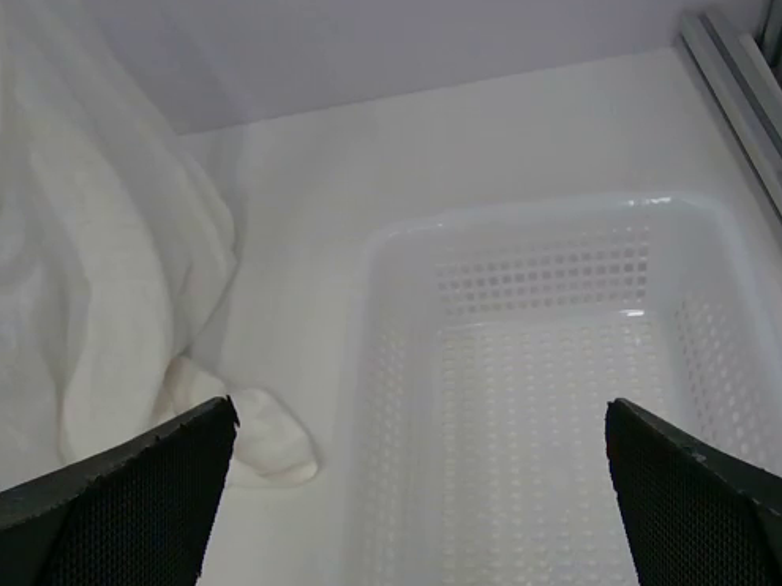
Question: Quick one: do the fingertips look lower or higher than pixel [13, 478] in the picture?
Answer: higher

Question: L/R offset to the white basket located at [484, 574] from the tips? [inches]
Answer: right by 1.6 inches

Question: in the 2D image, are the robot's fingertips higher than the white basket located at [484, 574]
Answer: yes

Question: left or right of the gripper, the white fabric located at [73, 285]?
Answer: left

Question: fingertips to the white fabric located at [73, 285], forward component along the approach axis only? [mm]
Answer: 255 millimeters

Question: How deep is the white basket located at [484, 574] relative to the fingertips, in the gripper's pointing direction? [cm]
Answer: 5.9 centimeters

